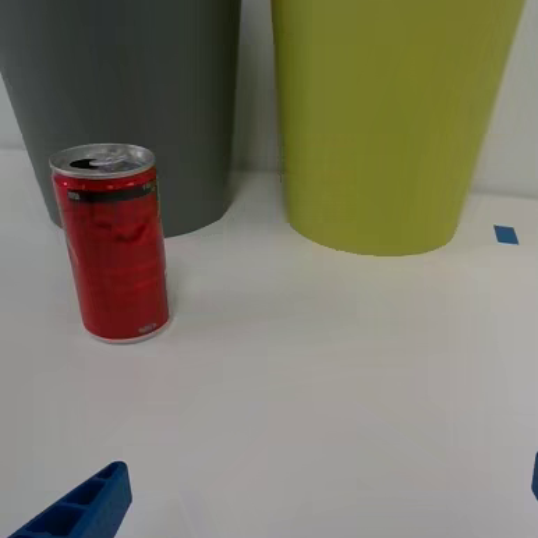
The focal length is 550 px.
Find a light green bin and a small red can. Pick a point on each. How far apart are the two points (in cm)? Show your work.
Light green bin: pixel (390, 63), depth: about 35.6 cm
Small red can: pixel (110, 215), depth: about 27.7 cm
Offset across the image: about 18.9 cm
Depth offset = 35.6 - 27.7 = 7.9 cm
Distance = sqrt(offset across the image^2 + depth offset^2) = sqrt(18.9^2 + 7.9^2) = 20.5 cm
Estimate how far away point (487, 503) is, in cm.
24.6
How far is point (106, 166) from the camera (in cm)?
28.0
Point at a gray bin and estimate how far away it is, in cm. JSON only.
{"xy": [96, 13], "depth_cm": 33.5}
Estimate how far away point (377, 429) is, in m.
0.280
